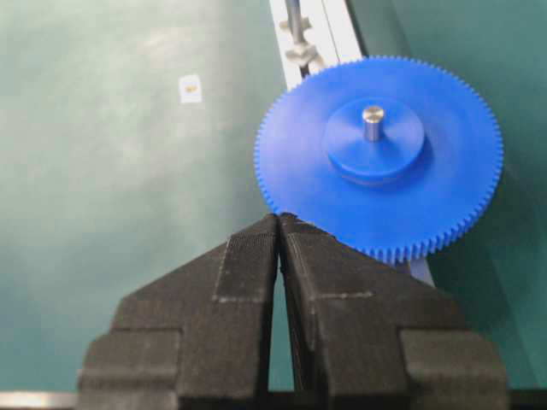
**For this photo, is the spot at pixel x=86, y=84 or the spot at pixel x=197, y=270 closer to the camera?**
spot at pixel x=197, y=270

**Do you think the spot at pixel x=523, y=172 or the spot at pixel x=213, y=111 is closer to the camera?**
spot at pixel x=523, y=172

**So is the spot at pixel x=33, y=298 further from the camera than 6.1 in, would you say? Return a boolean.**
True

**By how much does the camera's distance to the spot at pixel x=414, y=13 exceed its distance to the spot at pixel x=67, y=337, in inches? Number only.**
3.8

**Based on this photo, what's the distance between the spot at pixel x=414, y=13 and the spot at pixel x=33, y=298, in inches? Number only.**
14.6

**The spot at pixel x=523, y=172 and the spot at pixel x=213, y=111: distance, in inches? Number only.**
9.2

